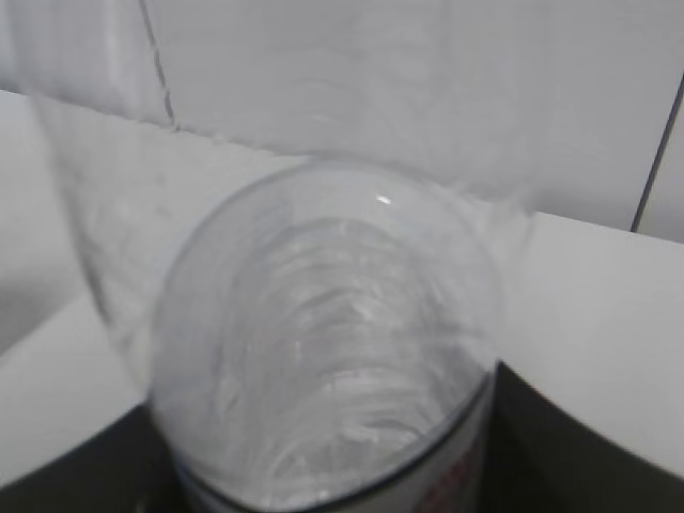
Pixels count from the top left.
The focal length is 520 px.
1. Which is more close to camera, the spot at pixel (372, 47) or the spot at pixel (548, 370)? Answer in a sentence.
In the depth comparison of the spot at pixel (372, 47) and the spot at pixel (548, 370), the closer one is the spot at pixel (548, 370).
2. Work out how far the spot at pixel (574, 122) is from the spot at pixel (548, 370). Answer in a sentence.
The spot at pixel (574, 122) and the spot at pixel (548, 370) are 16.6 centimeters apart.
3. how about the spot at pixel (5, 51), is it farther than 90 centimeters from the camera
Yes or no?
No
